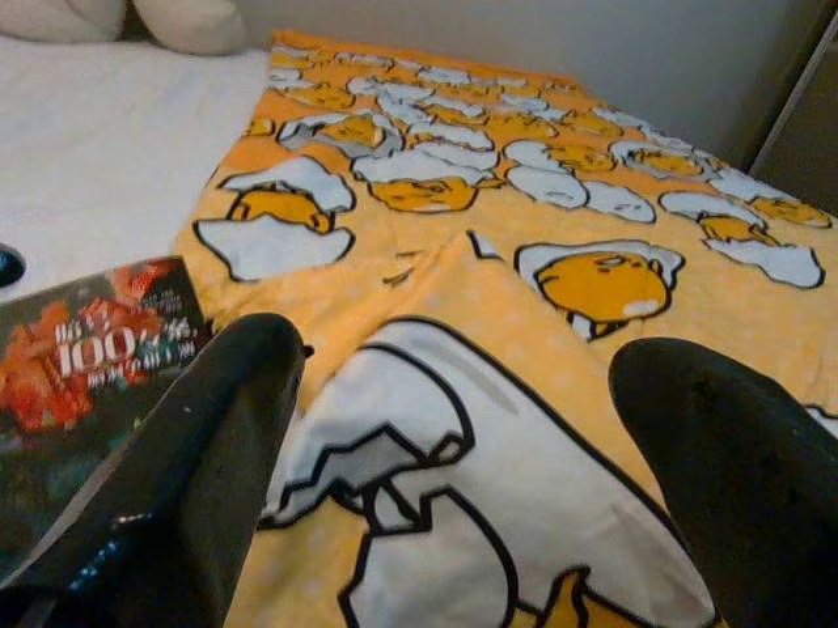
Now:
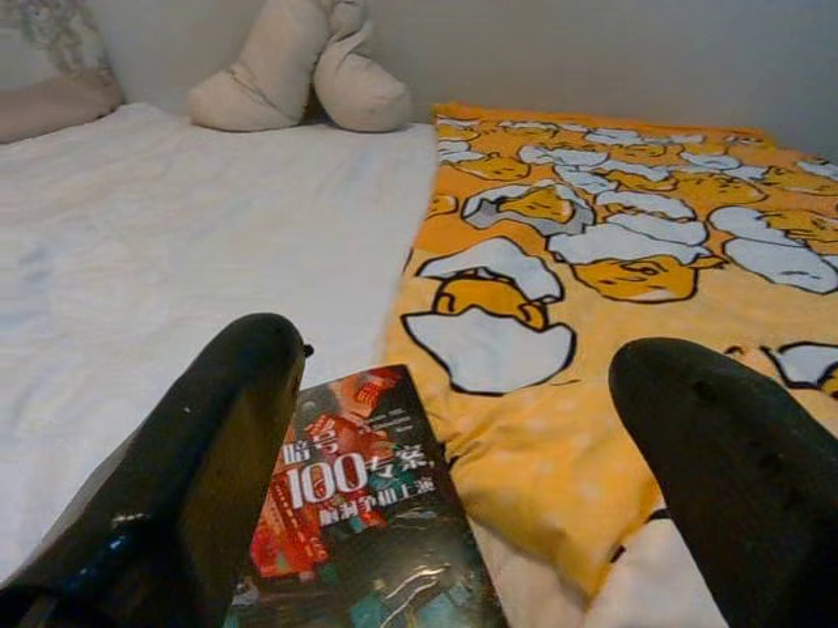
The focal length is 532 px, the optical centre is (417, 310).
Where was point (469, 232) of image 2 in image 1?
[279, 152]
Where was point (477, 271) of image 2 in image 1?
[274, 184]
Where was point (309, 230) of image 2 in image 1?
[114, 147]
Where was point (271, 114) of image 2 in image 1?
[81, 25]
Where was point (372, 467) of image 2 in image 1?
[141, 338]
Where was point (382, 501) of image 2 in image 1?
[147, 363]
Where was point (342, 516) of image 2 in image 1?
[108, 376]
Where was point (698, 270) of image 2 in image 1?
[479, 189]
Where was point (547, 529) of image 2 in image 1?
hidden
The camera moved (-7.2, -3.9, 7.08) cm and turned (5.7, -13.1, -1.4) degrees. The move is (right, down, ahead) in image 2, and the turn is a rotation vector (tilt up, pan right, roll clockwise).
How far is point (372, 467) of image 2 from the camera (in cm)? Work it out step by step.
Match in image 1: (141, 338)
Lens distortion: small
Corrected for the turn = (141, 338) rotated by (-5.7, 13.1, 1.4) degrees = (278, 382)
Shift in x = 278 − 372 = -94 px
Pixels from centre = 278 − 417 = -139 px
Depth = (focal length × move right − pixels from centre × move ahead) ÷ shift = (532 × (-7.2) − (-139) × 7.08) ÷ (-94) = (-3830.4 − (-984.12)) ÷ (-94) = -2846.28 ÷ (-94) = 30.3 cm
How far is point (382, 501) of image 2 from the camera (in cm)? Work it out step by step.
Match in image 1: (147, 363)
Lens distortion: small
Corrected for the turn = (147, 363) rotated by (-5.7, 13.1, 1.4) degrees = (282, 406)
Shift in x = 282 − 382 = -100 px
Pixels from centre = 282 − 417 = -135 px
Depth = (focal length × move right − pixels from centre × move ahead) ÷ shift = (532 × (-7.2) − (-135) × 7.08) ÷ (-100) = (-3830.4 − (-955.8)) ÷ (-100) = -2874.6 ÷ (-100) = 28.7 cm
